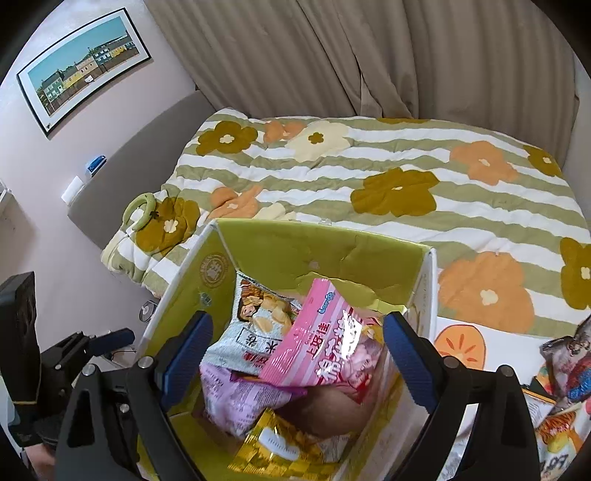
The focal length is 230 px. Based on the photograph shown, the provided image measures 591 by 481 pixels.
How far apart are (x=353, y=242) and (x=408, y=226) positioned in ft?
1.214

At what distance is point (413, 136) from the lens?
668 mm

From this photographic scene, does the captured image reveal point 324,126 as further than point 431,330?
Yes

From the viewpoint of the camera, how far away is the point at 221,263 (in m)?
0.287

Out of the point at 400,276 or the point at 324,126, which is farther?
the point at 324,126

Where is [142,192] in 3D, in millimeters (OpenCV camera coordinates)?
(-688, -269, 823)

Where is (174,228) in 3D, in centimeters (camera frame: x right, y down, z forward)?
(-42.4, -8.5, 71.0)

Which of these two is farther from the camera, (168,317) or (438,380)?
(168,317)

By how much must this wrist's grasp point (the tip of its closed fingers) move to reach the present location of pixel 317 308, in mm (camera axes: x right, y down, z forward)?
(19, 15, 75)

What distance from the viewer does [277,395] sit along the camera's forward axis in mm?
169

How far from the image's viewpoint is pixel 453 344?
0.641 feet

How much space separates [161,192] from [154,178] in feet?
0.587

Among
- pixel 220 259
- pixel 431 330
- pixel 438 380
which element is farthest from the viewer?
pixel 220 259

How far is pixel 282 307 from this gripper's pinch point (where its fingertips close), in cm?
9.6

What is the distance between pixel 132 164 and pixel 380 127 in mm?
1075

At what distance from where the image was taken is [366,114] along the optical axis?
34.57 inches

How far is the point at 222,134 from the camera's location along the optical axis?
2.966ft

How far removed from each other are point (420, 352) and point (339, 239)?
136 mm

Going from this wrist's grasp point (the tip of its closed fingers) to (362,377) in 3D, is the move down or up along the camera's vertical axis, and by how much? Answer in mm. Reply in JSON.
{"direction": "down", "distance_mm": 77}

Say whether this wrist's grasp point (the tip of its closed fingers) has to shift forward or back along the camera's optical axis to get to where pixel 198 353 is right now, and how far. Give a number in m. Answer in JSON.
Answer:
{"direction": "back", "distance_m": 0.038}

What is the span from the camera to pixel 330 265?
0.232 meters

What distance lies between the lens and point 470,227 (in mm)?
431

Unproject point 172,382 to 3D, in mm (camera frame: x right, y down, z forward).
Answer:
(-46, 49, 67)

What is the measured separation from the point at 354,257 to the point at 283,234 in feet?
0.245

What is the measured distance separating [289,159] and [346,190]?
0.293 meters

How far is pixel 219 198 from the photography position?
75.2 cm

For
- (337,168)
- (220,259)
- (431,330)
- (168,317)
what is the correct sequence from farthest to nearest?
1. (337,168)
2. (220,259)
3. (168,317)
4. (431,330)
